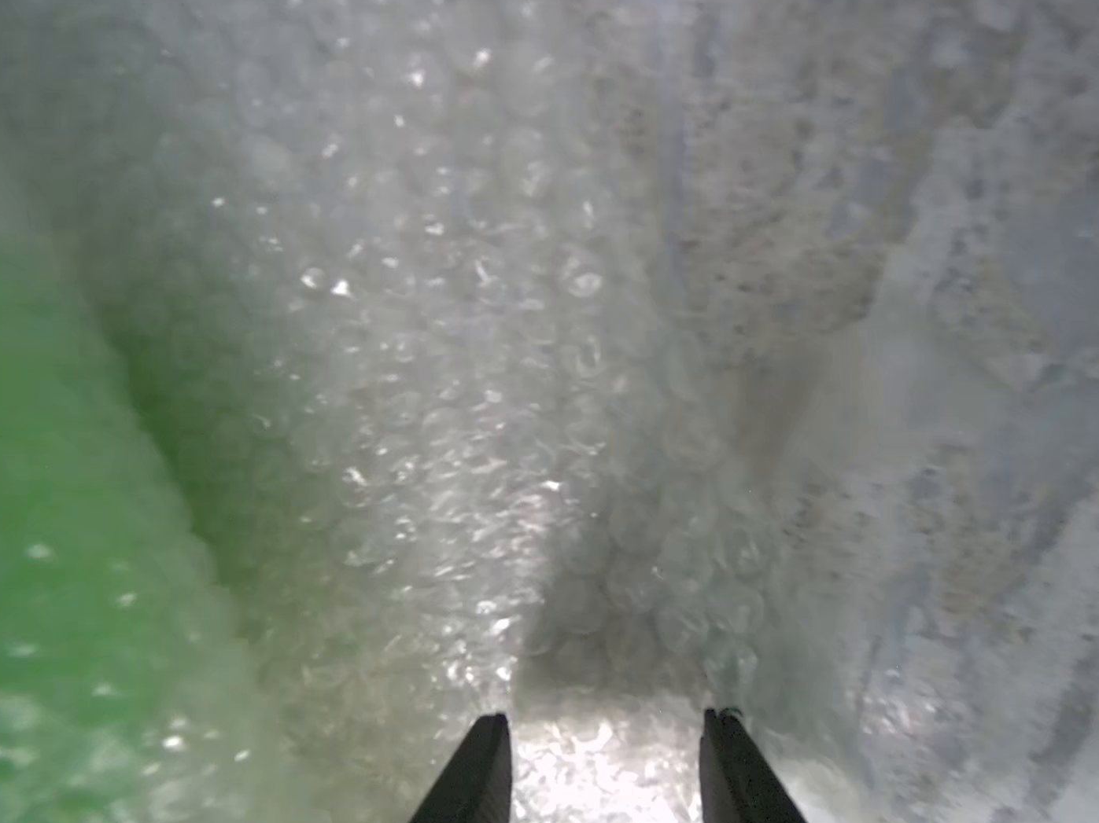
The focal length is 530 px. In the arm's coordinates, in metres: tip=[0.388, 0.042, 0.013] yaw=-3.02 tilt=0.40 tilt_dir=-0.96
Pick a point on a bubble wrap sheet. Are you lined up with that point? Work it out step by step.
Bubble wrap sheet: pixel (735, 343)
Spot straight below the gripper: (598, 730)
Error right in the picture ≈ 0.023 m
Error up in the picture ≈ 0.067 m
Picture right, in the arm's axes = (cos(yaw), sin(yaw)) = (cos(-3.02), sin(-3.02)) = (-0.993, -0.121)
Picture up, in the arm's axes = (-sin(yaw), cos(yaw)) = (0.121, -0.993)
Move = error right × picture right + error up × picture up = 0.023 × (-0.993, -0.121) + 0.067 × (0.121, -0.993) = (-0.015, -0.069) m
Goal = tip + move = (0.388, 0.042) + (-0.015, -0.069) = (0.373, -0.027) m
Length of the move = √((-0.015)² + (-0.069)²) = 0.071 m
Lined up (within 0.02 m)? 0.071 ≥ 0.02, so no
